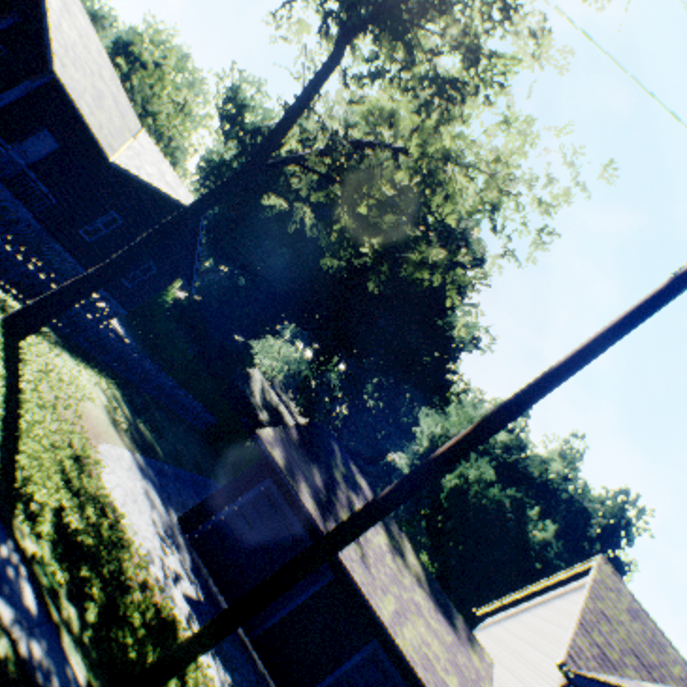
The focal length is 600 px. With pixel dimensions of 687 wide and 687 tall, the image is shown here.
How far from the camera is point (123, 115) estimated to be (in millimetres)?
24064

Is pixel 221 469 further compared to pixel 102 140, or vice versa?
pixel 221 469

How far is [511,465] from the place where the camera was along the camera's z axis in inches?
2165

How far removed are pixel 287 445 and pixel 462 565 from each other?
112 feet

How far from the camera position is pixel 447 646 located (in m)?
19.1

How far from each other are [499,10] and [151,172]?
16.7 metres

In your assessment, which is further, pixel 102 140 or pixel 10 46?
pixel 10 46

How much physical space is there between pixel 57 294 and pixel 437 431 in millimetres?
44756

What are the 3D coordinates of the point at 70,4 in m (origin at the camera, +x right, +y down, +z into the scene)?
(-9.10, -11.28, 19.49)

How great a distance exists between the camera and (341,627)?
17.5 meters

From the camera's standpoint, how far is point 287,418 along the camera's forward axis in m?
54.6

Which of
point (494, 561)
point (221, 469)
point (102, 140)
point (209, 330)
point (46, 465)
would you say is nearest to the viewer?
point (46, 465)

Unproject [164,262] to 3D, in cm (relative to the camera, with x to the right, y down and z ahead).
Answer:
(-879, -399, 2916)

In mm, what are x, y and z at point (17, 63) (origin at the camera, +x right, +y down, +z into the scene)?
(-12786, -11007, 22983)

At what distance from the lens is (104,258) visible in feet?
84.8

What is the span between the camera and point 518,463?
176ft

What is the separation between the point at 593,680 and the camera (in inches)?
662

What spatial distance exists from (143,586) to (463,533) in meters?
41.8

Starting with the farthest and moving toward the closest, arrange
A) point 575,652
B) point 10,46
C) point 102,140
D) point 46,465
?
point 10,46, point 102,140, point 575,652, point 46,465

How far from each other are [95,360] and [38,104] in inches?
397

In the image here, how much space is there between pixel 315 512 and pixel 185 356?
24554 mm

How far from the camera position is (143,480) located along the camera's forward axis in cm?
1759

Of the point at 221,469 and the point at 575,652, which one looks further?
the point at 221,469
